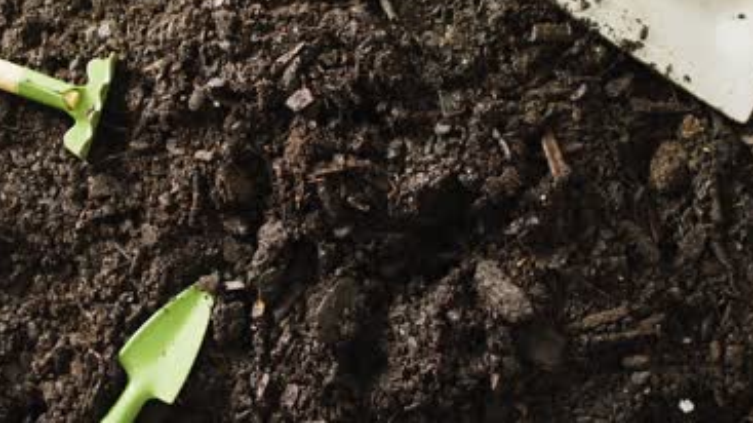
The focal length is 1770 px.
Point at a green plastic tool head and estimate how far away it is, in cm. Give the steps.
Location: (167, 345)
Endpoints: (140, 391), (202, 288)
Span in pixels = sqrt((202 - 140)^2 + (391 - 288)^2) = 120 px
Real span ≈ 5.9 cm
Distance = focal length * real span / span in pixels = 1770 * 5.9 / 120 = 87.0 cm
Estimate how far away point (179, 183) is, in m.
0.889
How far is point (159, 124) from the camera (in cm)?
90.0
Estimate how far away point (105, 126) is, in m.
0.913
